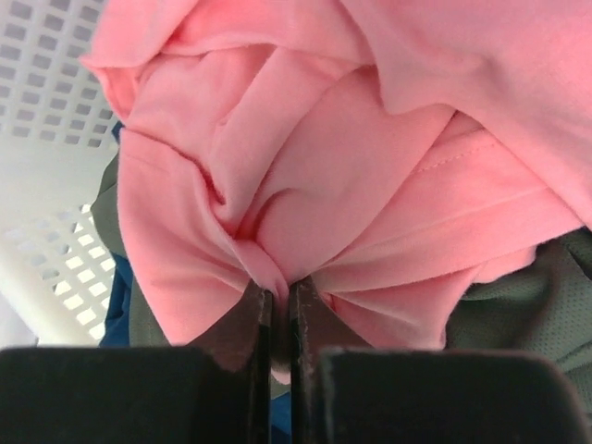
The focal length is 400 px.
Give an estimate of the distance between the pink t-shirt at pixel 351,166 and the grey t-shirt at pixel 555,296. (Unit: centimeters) 7.5
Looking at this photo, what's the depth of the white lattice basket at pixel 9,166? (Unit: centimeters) 20.9
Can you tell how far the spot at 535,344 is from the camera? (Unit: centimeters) 12.7
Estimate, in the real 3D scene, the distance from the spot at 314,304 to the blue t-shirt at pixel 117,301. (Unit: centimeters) 13.3
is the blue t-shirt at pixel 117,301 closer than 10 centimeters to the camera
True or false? false
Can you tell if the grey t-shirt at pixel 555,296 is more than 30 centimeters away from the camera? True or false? false
